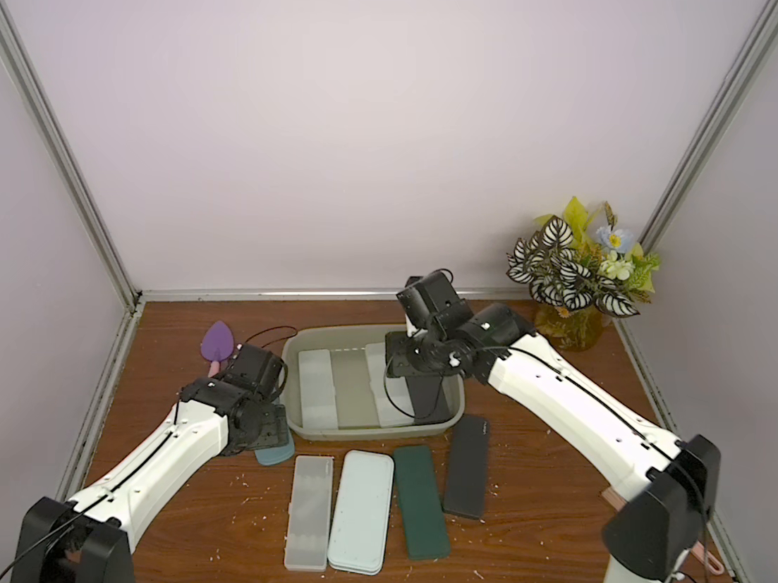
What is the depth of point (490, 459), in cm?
97.1
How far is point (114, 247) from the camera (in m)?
1.156
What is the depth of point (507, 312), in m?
0.577
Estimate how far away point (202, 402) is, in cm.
59.6
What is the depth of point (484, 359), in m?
0.552
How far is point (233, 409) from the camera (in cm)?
59.8
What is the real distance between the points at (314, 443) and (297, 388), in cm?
12.0
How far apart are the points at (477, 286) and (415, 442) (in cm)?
48.2
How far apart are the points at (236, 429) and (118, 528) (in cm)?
20.0
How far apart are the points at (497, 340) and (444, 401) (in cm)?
48.3
